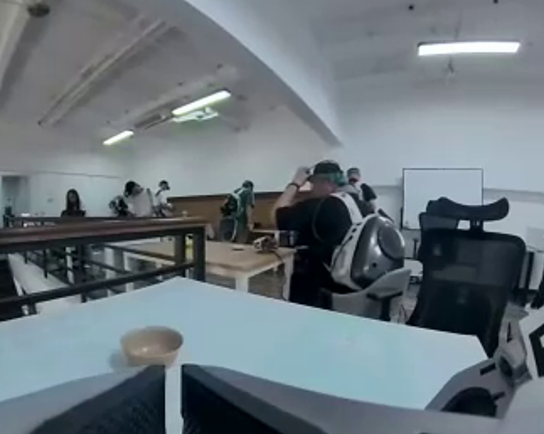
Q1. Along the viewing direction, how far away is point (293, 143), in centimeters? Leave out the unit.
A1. 463.7

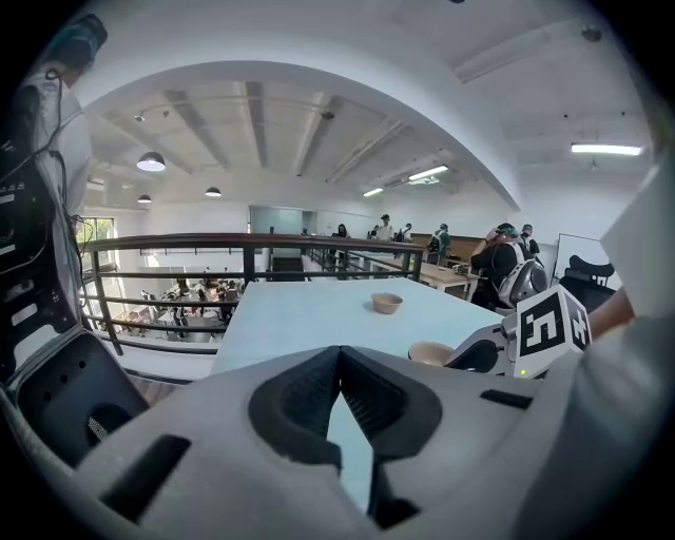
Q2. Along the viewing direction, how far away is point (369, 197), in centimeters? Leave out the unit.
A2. 588.0

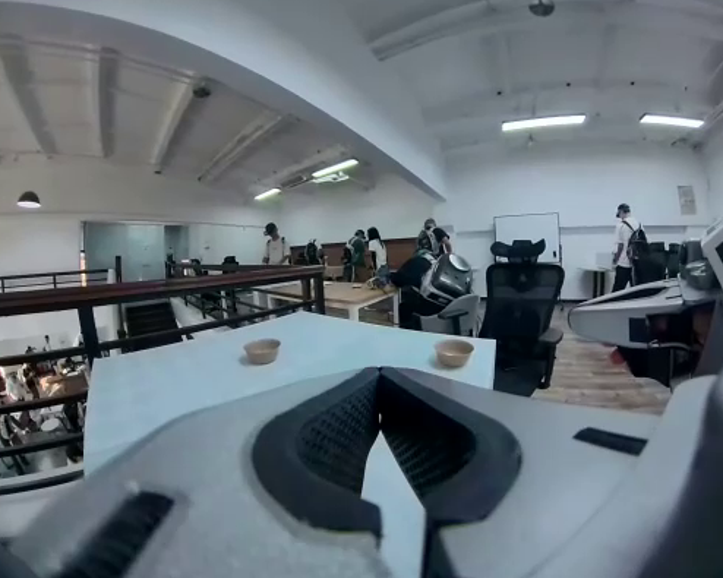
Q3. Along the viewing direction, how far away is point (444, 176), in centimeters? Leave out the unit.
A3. 379.8

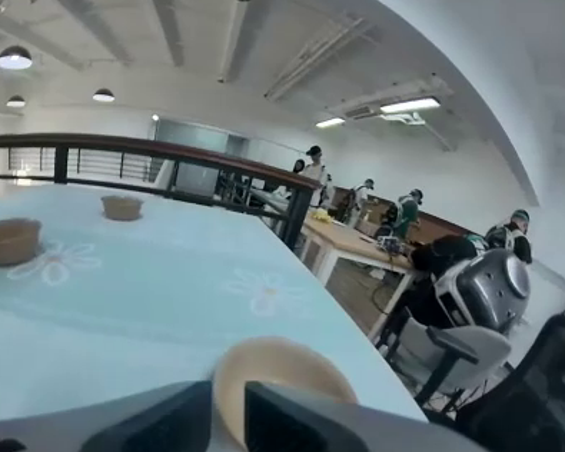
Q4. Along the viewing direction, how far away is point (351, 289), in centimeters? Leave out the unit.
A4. 300.1

